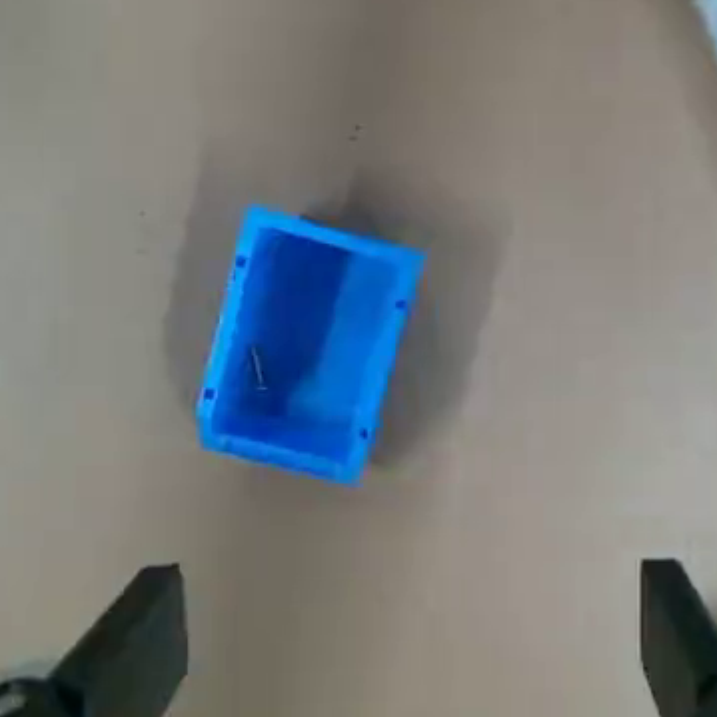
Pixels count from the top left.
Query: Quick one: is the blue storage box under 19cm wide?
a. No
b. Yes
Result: b. Yes
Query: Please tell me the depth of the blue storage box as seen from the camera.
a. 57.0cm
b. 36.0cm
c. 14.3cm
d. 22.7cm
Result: a. 57.0cm
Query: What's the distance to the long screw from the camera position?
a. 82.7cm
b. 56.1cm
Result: b. 56.1cm
